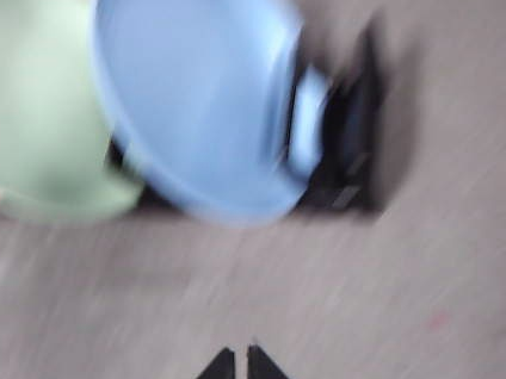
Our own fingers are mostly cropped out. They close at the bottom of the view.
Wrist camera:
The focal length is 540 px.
fingertips to the blue plate located at [196, 36] along approach axis (cm) = 30.6
planar gripper move to the blue plate located at [196, 36] (cm) = 3.0 to the left, 6.6 up
vertical aim offset for the green plate located at [7, 100], gripper frame (cm) = 2.0 up
the green plate located at [7, 100] lateral side relative to the gripper = left
depth of the green plate located at [7, 100] (cm) = 41.1
